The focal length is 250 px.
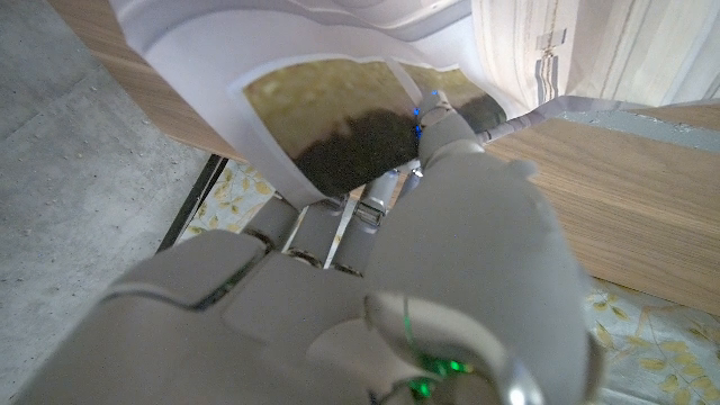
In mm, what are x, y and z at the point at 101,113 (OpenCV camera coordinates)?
(-446, -154, 424)

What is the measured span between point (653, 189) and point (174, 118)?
69.9cm

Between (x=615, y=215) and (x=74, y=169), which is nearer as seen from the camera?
(x=615, y=215)

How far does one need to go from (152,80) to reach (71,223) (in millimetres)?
269

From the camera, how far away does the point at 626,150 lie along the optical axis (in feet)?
0.784

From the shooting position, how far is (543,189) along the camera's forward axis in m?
0.311

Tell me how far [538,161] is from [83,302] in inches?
30.58

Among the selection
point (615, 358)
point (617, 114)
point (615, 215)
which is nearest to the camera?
point (617, 114)

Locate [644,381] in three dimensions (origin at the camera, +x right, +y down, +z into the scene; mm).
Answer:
(371, 210, 333)

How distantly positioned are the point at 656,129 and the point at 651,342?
1.045ft

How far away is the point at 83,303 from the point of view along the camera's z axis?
0.471 metres

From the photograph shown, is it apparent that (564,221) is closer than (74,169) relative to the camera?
Yes

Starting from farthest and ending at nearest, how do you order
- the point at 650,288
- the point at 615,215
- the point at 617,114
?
1. the point at 650,288
2. the point at 615,215
3. the point at 617,114

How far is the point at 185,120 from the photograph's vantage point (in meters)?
0.459

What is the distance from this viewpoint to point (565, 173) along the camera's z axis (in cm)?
28.2

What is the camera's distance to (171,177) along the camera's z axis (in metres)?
0.580

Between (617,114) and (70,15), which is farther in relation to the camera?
(70,15)

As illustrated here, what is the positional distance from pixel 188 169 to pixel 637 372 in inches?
35.49

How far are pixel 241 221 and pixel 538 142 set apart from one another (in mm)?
493

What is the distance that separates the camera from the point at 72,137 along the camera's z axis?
399mm

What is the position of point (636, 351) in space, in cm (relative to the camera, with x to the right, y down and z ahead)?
(38.3, 18.3, 35.4)

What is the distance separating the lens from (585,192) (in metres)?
0.295

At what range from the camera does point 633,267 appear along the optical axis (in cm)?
37.1
